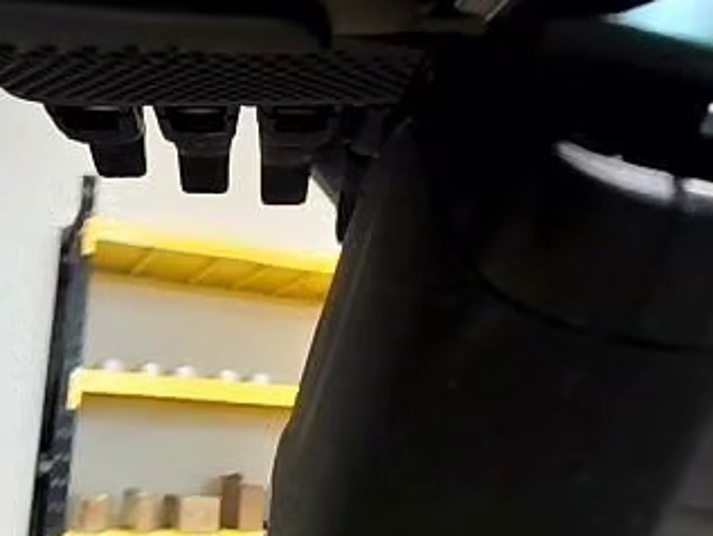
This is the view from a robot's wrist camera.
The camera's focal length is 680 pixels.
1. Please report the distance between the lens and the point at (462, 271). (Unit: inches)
2.7
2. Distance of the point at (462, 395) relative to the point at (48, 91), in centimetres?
6.1
